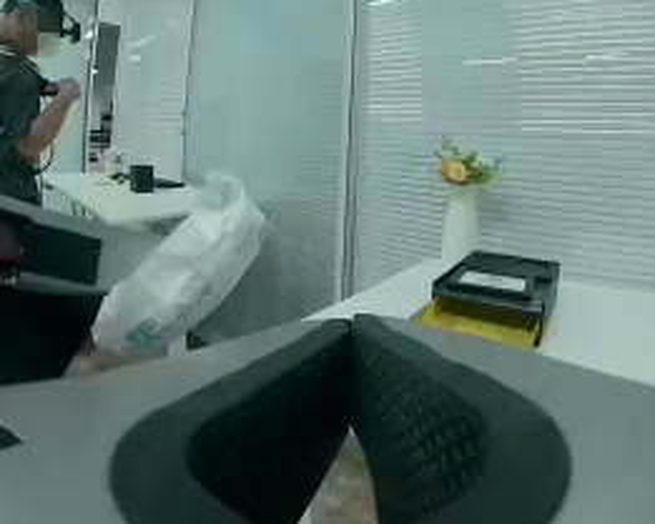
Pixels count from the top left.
Pixel (x=317, y=3) lies at roughly 45.0 in from the camera.
The z-distance from the camera to pixel (x=159, y=186) is 68.2 in.
Pixel (x=437, y=151) lies at roughly 40.1 in from the camera.
In this image, the depth of pixel (x=580, y=89) is roughly 28.8 in.
